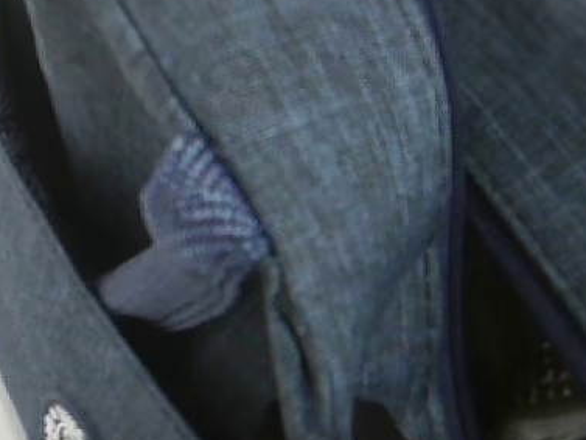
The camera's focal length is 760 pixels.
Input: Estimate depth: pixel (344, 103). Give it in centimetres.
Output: Estimated at 9.9 centimetres.
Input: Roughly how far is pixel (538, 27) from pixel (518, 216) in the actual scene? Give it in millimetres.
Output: 31 millimetres
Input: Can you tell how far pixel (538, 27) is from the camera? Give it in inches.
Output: Roughly 4.9 inches.
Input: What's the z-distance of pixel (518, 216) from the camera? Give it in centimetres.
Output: 11.7 centimetres or so.
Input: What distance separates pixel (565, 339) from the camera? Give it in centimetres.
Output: Maybe 11.3 centimetres.
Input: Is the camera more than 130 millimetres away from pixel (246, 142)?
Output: No.
